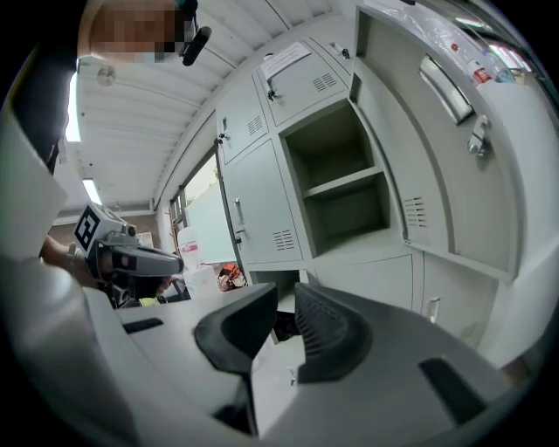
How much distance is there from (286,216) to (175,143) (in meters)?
2.71

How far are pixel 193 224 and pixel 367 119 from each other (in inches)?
118.97

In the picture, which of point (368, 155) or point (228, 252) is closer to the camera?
point (368, 155)

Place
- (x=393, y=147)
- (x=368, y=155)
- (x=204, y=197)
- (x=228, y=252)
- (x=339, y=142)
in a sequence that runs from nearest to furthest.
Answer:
(x=393, y=147) → (x=368, y=155) → (x=339, y=142) → (x=228, y=252) → (x=204, y=197)

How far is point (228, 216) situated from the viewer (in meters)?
1.64

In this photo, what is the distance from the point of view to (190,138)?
1.63 meters

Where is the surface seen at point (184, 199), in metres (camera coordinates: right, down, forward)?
(-2.309, -0.482, 2.682)

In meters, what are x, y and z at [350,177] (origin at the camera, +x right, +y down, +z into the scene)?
(0.198, -0.123, 0.349)

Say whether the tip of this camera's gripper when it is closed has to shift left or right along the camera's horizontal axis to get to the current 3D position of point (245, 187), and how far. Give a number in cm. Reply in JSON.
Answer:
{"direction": "left", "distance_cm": 13.4}

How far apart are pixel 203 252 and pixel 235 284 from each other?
538mm

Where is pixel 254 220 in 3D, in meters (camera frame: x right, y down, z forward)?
(-0.103, 0.002, 0.479)

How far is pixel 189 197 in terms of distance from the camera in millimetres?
2565

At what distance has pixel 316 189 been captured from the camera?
0.41 m

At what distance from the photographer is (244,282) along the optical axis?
150.8cm

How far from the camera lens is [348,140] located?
571 millimetres

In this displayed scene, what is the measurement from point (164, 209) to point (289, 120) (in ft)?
13.96

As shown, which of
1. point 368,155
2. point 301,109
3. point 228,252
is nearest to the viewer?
point 301,109

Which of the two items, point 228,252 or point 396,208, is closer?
point 396,208

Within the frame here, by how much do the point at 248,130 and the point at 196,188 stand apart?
2.50 meters

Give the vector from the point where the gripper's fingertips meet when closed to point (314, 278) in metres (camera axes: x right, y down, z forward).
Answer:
(0.105, 0.126, 0.267)

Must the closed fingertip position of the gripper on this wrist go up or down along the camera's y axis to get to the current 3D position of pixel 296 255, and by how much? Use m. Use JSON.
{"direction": "down", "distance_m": 0.058}

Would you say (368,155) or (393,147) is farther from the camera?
(368,155)

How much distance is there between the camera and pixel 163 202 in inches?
118.09

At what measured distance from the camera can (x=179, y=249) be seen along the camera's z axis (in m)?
1.25

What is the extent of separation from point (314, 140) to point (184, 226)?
3.21 m

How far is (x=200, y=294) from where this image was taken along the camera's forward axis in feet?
3.77

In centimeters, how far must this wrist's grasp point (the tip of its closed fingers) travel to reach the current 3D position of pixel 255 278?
48.5
